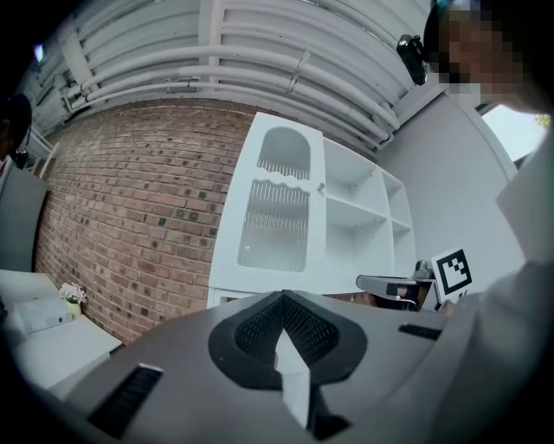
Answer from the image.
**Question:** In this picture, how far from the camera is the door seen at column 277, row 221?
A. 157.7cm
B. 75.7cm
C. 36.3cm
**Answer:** C

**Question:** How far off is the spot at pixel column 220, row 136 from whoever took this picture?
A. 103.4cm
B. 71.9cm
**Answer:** B

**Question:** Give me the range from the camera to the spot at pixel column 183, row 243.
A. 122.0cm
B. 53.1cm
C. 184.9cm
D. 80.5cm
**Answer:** B

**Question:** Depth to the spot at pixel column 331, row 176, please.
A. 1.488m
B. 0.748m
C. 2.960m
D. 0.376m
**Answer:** B

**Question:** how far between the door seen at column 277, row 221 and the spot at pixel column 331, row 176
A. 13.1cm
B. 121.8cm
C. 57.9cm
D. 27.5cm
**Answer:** C

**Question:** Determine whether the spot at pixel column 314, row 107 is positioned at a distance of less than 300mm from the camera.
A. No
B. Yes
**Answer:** A

